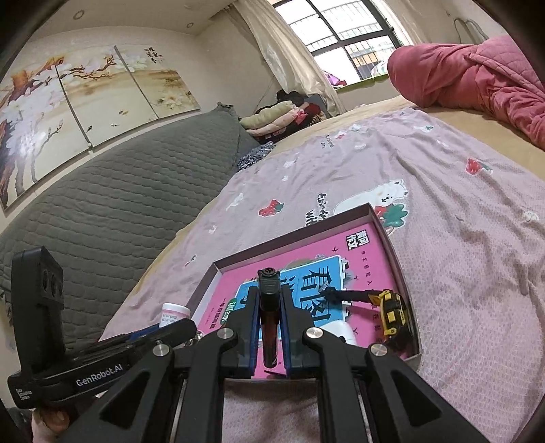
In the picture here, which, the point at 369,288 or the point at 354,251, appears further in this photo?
the point at 354,251

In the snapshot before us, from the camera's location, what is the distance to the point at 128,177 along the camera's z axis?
75.7cm

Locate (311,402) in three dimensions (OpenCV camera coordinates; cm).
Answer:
(3.5, 13.9, 13.4)

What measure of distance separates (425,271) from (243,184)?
0.754 metres

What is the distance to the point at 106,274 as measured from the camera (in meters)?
0.573

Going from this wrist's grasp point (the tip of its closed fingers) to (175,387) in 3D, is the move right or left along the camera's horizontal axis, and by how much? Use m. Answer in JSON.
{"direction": "left", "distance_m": 0.037}

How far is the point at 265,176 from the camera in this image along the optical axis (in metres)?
0.775

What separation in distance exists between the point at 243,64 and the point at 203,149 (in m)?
1.910

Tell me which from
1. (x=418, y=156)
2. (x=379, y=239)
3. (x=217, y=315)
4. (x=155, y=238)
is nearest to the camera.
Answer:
(x=379, y=239)

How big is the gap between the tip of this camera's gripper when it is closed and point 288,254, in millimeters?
209

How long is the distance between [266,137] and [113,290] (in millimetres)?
1719

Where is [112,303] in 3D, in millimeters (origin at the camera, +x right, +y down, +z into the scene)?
(-554, 227, 556)

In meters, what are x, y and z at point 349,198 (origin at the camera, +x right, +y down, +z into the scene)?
(0.154, -0.077, 0.381)

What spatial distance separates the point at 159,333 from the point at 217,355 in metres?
0.096

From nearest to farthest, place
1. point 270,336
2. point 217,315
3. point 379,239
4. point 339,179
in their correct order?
1. point 270,336
2. point 379,239
3. point 217,315
4. point 339,179

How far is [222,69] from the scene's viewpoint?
206.1 cm

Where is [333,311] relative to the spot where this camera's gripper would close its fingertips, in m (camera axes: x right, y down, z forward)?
(0.064, 0.039, 0.071)

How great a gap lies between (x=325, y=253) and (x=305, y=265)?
0.033 metres

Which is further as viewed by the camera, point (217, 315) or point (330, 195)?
point (330, 195)

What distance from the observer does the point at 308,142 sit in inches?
34.48

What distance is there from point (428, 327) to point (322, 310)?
11.3 centimetres

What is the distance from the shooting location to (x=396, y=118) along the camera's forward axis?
0.584m

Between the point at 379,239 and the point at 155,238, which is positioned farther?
the point at 155,238

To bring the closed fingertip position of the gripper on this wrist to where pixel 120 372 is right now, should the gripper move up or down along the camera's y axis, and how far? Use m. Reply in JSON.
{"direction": "down", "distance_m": 0.037}

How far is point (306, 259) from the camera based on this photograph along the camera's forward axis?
30.1cm

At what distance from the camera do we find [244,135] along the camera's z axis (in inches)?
64.97

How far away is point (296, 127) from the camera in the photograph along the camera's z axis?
1.662 m
